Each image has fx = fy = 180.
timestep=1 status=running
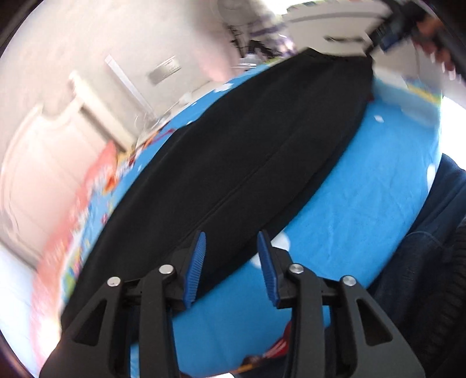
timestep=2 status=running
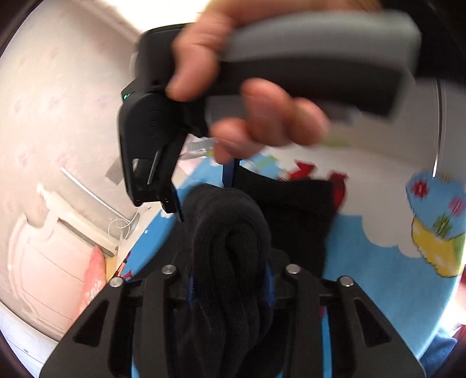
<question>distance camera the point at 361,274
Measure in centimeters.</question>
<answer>Maybe 11.9cm.</answer>
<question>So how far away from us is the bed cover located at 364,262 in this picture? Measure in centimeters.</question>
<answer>About 12.4cm from the camera.</answer>
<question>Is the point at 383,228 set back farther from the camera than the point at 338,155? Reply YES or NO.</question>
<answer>NO</answer>
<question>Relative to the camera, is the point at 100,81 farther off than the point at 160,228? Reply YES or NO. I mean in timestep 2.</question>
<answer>YES</answer>
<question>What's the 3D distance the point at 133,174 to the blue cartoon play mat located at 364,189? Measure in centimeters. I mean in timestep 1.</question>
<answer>Looks like 45.5cm.</answer>
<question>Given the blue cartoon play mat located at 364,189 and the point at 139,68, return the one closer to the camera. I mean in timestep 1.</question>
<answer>Closer: the blue cartoon play mat located at 364,189</answer>
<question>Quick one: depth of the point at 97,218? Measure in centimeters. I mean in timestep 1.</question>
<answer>About 39.0cm from the camera.</answer>
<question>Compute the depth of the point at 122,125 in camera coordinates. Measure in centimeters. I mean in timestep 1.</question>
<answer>The point at 122,125 sits about 76.4cm away.</answer>
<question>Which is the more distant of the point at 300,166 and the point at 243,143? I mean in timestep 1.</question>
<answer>I'd go with the point at 243,143.</answer>
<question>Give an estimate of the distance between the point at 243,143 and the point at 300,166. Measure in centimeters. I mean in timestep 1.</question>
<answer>8.3cm or so.</answer>
